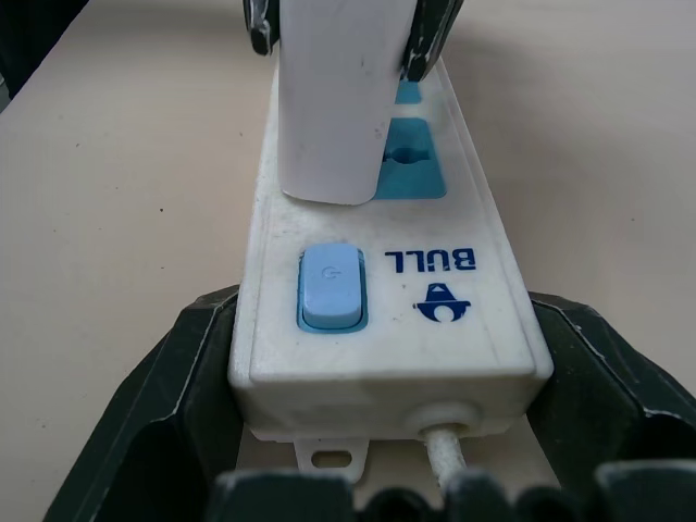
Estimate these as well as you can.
Query: Range to point (523, 363)?
Result: about 2.8 inches
Query: Give the depth of point (419, 333) relative to the camera.
Result: about 3.0 inches
Query: What's the depth of the power strip located at (382, 315) in this frame?
Result: about 3.1 inches
Query: How do point (198, 257) and point (457, 367) compare, which is closer to the camera?
Result: point (457, 367)
Query: Is point (51, 66) in front of point (454, 245), as seen from the camera?
Result: no
Query: Point (288, 414): more than 6.3 inches from the lens or not?
Result: no
